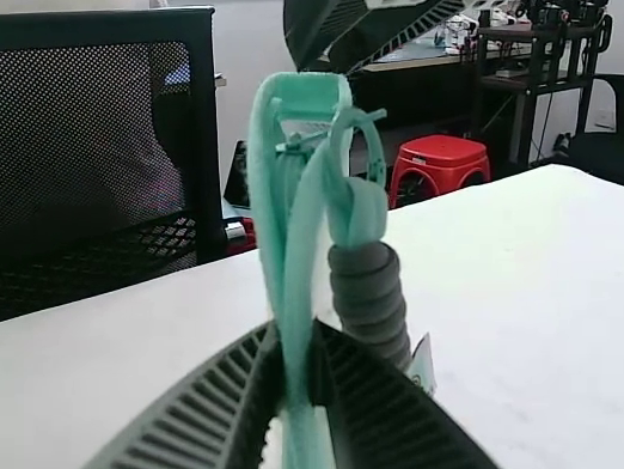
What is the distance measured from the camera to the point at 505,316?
38.2 centimetres

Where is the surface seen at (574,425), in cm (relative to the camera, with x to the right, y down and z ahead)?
(14.4, 10.4, 29.7)

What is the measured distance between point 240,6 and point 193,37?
6.546ft

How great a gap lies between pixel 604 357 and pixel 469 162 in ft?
5.870

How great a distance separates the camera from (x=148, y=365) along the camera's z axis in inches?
14.91

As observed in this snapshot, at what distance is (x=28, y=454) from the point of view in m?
0.321

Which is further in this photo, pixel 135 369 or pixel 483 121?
pixel 483 121

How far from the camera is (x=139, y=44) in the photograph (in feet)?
2.018

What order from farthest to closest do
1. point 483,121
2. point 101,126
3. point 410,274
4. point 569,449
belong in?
1. point 483,121
2. point 101,126
3. point 410,274
4. point 569,449

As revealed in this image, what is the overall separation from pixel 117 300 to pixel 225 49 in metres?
2.216

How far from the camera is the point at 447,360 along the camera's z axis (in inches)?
13.77

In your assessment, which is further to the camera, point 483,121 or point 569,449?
point 483,121

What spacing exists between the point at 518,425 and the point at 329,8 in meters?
0.249

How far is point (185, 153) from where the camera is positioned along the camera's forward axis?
28.59 inches

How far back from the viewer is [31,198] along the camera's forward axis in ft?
2.175

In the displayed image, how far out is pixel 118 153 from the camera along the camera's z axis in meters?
0.689

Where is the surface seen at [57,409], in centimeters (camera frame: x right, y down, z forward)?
(-16.2, 11.2, 35.1)
